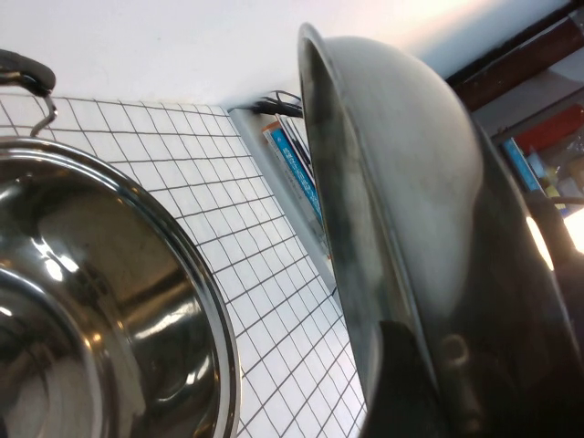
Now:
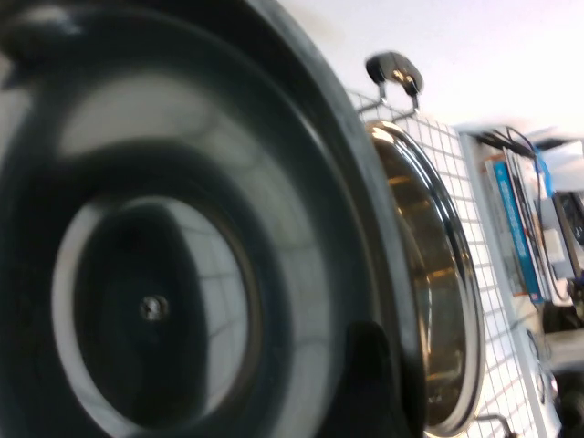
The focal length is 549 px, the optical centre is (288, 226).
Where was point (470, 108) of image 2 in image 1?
[219, 83]
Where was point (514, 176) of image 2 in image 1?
[293, 140]
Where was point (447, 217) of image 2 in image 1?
[161, 227]
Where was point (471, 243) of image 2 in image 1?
[265, 221]
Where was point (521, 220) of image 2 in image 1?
[312, 181]
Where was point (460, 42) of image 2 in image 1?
[146, 16]
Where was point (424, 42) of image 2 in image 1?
[99, 24]
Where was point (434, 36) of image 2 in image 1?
[106, 14]
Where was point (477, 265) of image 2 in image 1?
[278, 241]
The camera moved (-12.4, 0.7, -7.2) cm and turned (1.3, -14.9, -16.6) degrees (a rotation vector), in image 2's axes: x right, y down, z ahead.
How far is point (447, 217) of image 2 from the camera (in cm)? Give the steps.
Match in image 1: (161, 227)
Lens distortion: small
Without the rotation = (161, 227) rotated by (-1.3, 14.9, 16.6) degrees = (307, 224)
Shift in x = 307 - 447 = -140 px
Pixels from centre = 307 - 288 = 19 px
Depth = (focal length * move right - pixels from centre * move ahead) / shift = (549 * (-12.4) - 19 * (-7.2)) / (-140) = (-6807.6 - (-136.8)) / (-140) = -6670.8 / (-140) = 47.6 cm
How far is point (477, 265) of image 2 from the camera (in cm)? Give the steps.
Match in image 1: (278, 241)
Lens distortion: small
Without the rotation = (278, 241) rotated by (-1.3, 14.9, 16.6) degrees = (416, 271)
Shift in x = 416 - 477 = -61 px
Pixels from centre = 416 - 288 = 128 px
Depth = (focal length * move right - pixels from centre * move ahead) / shift = (549 * (-12.4) - 128 * (-7.2)) / (-61) = (-6807.6 - (-921.6)) / (-61) = -5886 / (-61) = 96.5 cm
